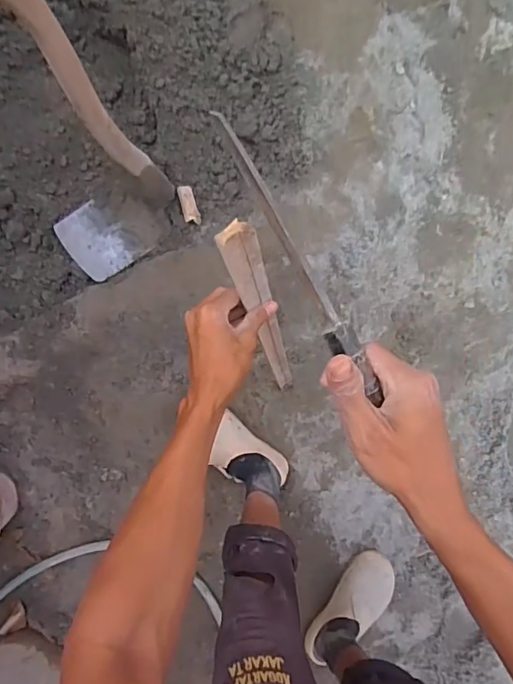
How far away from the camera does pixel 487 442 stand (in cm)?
118.6

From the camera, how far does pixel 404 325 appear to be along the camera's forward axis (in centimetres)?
123.2

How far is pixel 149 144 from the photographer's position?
1.137 metres

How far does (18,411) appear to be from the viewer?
1141 millimetres

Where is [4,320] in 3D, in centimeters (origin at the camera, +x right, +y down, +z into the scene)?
(-58.3, -4.8, 113.4)

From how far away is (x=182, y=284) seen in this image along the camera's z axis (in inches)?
44.54

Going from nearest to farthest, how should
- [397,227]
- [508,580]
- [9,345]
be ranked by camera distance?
[508,580], [9,345], [397,227]

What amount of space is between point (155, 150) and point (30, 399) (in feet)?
2.057

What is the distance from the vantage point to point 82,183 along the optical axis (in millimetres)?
1154

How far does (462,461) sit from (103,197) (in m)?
1.026

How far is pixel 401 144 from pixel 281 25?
14.60 inches

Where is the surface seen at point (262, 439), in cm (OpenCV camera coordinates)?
(1.3, 23.0, 116.6)

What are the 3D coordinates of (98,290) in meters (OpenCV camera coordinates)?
(-0.347, -0.109, 1.092)

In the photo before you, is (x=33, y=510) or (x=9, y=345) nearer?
(x=9, y=345)

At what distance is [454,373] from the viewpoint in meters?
1.212

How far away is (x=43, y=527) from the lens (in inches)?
46.99

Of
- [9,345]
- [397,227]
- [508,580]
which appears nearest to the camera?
[508,580]

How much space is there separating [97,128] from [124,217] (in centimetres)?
39.7

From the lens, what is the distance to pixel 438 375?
1221 mm

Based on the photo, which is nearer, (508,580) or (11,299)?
(508,580)

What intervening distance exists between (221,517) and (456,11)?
126.8 cm

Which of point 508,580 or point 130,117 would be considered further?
point 130,117

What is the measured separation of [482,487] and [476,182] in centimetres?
69.4
